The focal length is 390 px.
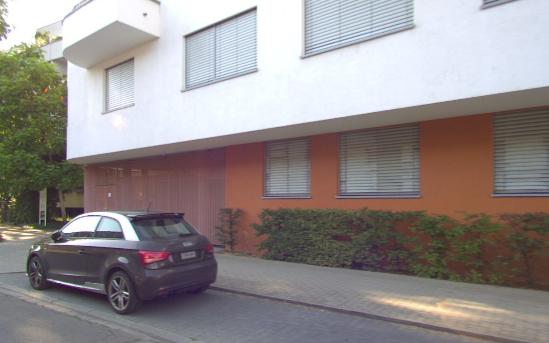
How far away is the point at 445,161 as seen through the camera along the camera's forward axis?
842 cm

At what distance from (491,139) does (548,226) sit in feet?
5.85

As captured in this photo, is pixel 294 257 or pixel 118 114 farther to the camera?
pixel 118 114

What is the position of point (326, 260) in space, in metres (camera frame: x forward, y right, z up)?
(8.90, 1.16, -1.94)

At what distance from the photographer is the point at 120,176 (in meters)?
15.2

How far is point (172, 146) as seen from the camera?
38.2 feet

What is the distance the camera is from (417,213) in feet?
26.6

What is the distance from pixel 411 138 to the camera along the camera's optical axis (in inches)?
352

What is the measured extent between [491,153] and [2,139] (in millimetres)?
19915

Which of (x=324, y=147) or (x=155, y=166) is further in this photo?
(x=155, y=166)

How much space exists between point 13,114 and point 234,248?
44.5 feet

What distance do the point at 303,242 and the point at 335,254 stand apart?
83cm

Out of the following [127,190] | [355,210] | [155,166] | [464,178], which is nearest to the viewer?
[464,178]

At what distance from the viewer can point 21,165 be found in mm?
17163

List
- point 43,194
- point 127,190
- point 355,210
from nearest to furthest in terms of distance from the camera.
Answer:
point 355,210, point 127,190, point 43,194

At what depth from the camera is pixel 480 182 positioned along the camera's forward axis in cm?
802

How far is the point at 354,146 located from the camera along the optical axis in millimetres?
9695

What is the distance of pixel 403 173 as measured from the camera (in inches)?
353

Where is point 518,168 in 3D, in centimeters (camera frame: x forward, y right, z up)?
(779, 450, 4)

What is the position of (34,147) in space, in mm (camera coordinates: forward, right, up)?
(17966, -11585, 1147)

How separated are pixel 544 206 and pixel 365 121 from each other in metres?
3.50

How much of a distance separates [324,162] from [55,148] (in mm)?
14121

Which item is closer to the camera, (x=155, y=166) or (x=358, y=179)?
(x=358, y=179)
